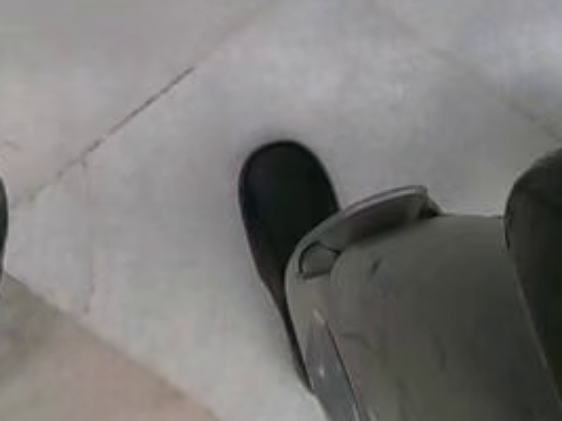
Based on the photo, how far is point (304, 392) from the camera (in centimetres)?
61.3

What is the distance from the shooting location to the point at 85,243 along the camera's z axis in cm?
58.3

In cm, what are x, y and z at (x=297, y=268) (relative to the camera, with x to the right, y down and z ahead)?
(0.6, 2.4, 34.7)

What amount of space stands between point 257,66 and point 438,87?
5.03 inches

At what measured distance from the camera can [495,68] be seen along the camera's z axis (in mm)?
599

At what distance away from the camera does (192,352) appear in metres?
0.60

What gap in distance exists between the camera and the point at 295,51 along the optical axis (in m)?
0.58

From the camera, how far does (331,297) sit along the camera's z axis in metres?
0.29

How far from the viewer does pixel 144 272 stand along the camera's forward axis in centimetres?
59.0

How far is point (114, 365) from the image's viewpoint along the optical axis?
23.49 inches

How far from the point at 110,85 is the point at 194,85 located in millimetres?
59

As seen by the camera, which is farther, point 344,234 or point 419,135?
point 419,135

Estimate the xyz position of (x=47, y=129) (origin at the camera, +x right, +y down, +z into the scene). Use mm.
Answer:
(-163, -56, 569)

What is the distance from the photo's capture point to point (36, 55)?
561 millimetres

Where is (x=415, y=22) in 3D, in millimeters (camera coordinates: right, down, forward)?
(93, -131, 589)

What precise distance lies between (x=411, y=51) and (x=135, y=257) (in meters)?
0.24

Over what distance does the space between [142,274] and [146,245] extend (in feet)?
0.07

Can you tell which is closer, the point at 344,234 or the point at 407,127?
the point at 344,234

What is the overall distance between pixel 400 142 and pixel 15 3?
0.28m

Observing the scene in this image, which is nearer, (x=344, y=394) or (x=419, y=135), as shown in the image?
(x=344, y=394)

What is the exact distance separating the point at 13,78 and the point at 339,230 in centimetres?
32.9
